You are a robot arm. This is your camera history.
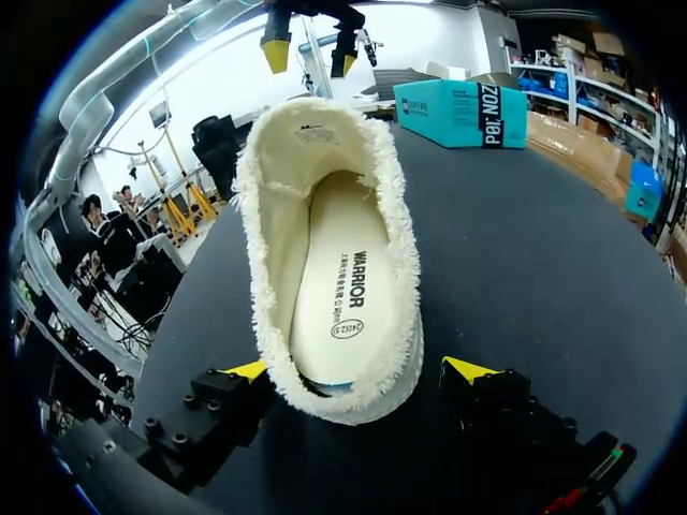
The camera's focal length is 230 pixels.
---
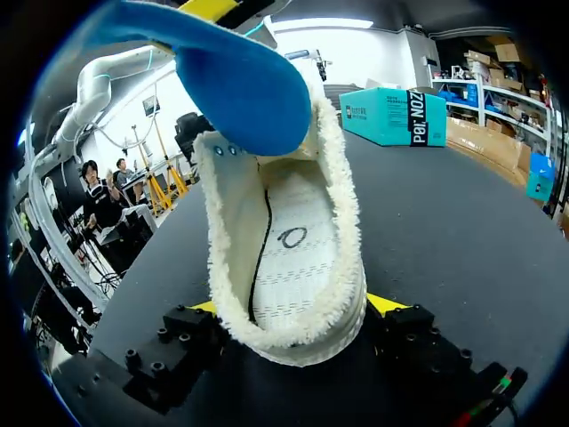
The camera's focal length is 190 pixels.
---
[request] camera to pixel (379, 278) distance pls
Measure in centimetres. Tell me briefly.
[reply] The distance between the lens and pixel (379, 278) is 11.8 cm.
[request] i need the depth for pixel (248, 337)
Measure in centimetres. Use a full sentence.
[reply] From where the picture was taken, pixel (248, 337) is about 5.6 cm away.
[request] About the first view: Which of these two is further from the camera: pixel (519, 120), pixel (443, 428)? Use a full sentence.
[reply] Checking pixel (519, 120) against pixel (443, 428), the farther from the camera turns out to be pixel (519, 120).
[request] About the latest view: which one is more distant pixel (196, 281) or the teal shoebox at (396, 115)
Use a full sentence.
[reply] Between pixel (196, 281) and the teal shoebox at (396, 115), the more distant from the lens is the teal shoebox at (396, 115).
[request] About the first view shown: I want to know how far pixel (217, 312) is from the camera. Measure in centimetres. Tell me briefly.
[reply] Pixel (217, 312) sits 17.6 cm from the camera.
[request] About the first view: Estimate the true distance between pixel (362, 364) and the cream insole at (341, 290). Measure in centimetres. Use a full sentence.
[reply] Pixel (362, 364) and the cream insole at (341, 290) sit about 4.1 cm from each other.
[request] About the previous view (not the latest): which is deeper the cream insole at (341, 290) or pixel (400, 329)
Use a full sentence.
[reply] From the camera's viewpoint, the farther of the cream insole at (341, 290) and pixel (400, 329) is the cream insole at (341, 290).
